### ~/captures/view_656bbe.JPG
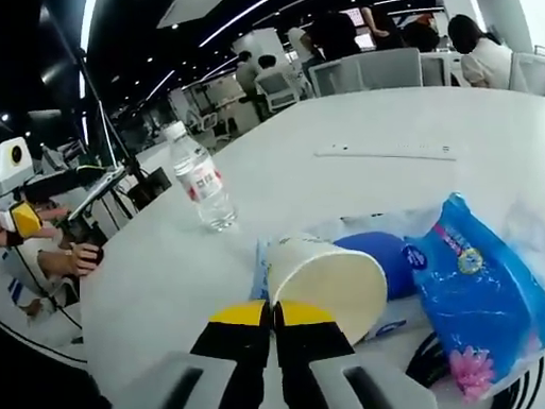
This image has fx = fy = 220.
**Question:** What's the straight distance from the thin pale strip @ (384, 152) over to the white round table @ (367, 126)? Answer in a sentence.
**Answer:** My estimate is 166 mm.

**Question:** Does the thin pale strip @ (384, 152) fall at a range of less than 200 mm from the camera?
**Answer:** No.

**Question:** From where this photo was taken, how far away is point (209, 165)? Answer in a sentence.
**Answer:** I'd estimate 310 mm.

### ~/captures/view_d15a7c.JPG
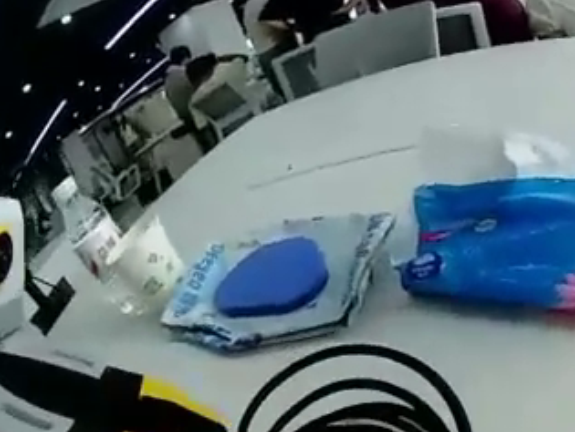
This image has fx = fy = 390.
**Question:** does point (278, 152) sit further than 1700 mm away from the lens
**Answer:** No.

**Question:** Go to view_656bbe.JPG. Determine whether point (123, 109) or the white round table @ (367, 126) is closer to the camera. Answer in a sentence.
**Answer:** The closer one is the white round table @ (367, 126).

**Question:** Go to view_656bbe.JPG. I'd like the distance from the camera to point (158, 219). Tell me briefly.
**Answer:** 509 mm from the camera.

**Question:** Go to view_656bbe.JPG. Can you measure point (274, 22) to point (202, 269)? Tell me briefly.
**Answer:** Just about 5512 mm.

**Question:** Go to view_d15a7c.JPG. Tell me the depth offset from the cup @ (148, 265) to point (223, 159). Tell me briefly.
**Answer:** About 570 mm further away.

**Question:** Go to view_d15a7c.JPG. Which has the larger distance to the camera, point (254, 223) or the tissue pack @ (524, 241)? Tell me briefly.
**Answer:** Farther: point (254, 223)

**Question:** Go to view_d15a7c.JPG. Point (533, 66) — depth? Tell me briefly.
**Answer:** Estimated at 574 mm.

